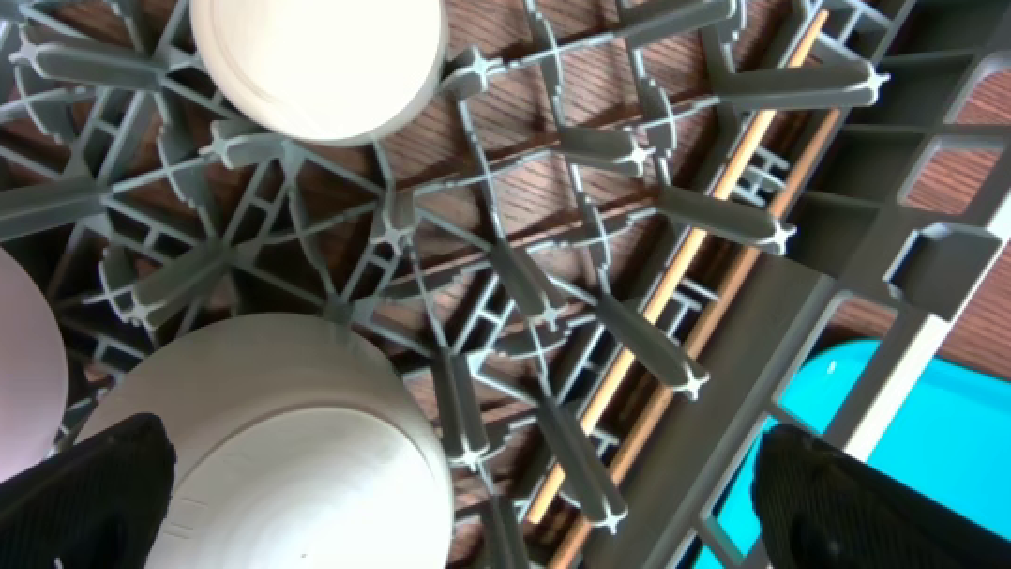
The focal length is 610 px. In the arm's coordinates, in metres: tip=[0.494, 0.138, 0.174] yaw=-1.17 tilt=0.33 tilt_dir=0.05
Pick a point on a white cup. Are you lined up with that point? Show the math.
White cup: at (317, 15)
Spot straight below the gripper: (417, 255)
Error right in the image ≈ -0.027 m
Error up in the image ≈ 0.075 m
Image right, in the arm's axes = (cos(yaw), sin(yaw)) = (cos(-1.17), sin(-1.17)) = (0.390, -0.921)
Image up, in the arm's axes = (-sin(yaw), cos(yaw)) = (0.921, 0.390)
Move = error right * image right + error up * image up = -0.027 * (0.390, -0.921) + 0.075 * (0.921, 0.390) = (0.059, 0.054) m
Target = tip + move = (0.494, 0.138) + (0.059, 0.054) = (0.553, 0.192) m
Distance to move = sqrt(0.059^2 + 0.054^2) = 0.080 m
Lined up (within 0.02 m)? 0.080 >= 0.02, so no
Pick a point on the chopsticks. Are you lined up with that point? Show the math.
Chopsticks: at (676, 271)
Spot straight below the gripper: (417, 255)
Error right in the image ≈ 0.108 m
Error up in the image ≈ -0.006 m
Image right, in the arm's axes = (cos(yaw), sin(yaw)) = (cos(-1.17), sin(-1.17)) = (0.390, -0.921)
Image up, in the arm's axes = (-sin(yaw), cos(yaw)) = (0.921, 0.390)
Move = error right * image right + error up * image up = 0.108 * (0.390, -0.921) + (-0.006) * (0.921, 0.390) = (0.037, -0.102) m
Target = tip + move = (0.494, 0.138) + (0.037, -0.102) = (0.531, 0.036) m
Distance to move = sqrt(0.037^2 + (-0.102)^2) = 0.109 m
Lined up (within 0.02 m)? 0.109 >= 0.02, so no
